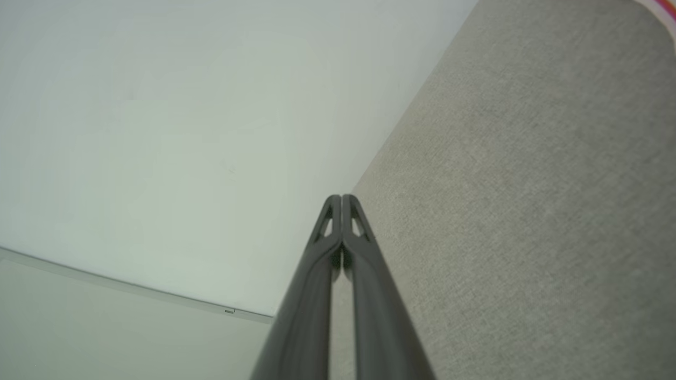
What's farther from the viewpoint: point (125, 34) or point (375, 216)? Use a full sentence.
Between point (125, 34) and point (375, 216), the one lying at greater depth is point (125, 34).
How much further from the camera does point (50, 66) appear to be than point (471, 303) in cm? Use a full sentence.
The camera's distance to point (50, 66) is greater than its distance to point (471, 303) by 37.1 cm.
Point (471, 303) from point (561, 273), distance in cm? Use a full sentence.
Measured in 3D, the distance from point (471, 303) to point (561, 273) is 6.0 cm.
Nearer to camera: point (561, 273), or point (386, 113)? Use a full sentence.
Measured from the camera, the closer of point (561, 273) and point (386, 113) is point (561, 273).
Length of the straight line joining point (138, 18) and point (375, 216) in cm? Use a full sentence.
The Euclidean distance from point (138, 18) to point (375, 216) measures 61.8 cm.
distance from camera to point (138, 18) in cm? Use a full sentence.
The depth at point (138, 18) is 50.8 cm.
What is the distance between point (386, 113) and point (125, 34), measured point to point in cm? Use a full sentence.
Between point (386, 113) and point (125, 34), the distance is 58.5 cm.
